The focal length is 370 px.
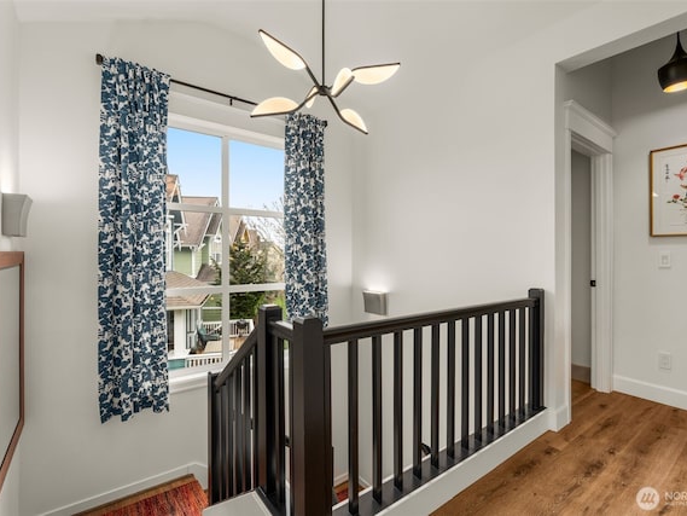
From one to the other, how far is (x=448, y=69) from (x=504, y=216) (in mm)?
1358

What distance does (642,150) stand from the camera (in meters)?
2.78

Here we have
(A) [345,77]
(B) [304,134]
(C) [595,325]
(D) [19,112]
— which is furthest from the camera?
(B) [304,134]

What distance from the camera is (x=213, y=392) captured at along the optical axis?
232 centimetres

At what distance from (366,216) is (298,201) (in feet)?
2.66

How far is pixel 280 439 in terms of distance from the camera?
62.1 inches

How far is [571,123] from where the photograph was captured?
2.46 meters

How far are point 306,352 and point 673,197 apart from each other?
298 centimetres

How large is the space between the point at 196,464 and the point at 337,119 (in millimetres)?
3372

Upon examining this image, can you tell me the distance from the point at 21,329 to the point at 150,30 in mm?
2182

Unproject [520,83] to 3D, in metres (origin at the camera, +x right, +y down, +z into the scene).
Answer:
(1.24, -1.21, 2.51)

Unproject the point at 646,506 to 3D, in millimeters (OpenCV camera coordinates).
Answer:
(1378, 1130, 1611)

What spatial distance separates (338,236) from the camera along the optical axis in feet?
12.8

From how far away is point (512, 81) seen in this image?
257 cm

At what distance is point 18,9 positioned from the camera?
2.26 metres

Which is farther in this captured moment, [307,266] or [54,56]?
[307,266]

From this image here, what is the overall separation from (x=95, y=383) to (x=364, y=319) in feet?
7.61

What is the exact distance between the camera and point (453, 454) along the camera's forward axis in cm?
188

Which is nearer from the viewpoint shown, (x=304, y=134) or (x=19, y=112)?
(x=19, y=112)

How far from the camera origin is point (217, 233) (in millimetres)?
3316

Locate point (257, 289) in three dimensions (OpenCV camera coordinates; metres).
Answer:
(-0.80, 0.29, 3.50)

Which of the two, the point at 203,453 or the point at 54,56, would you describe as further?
the point at 203,453

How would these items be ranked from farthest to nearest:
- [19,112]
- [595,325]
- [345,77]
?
[595,325] > [19,112] > [345,77]
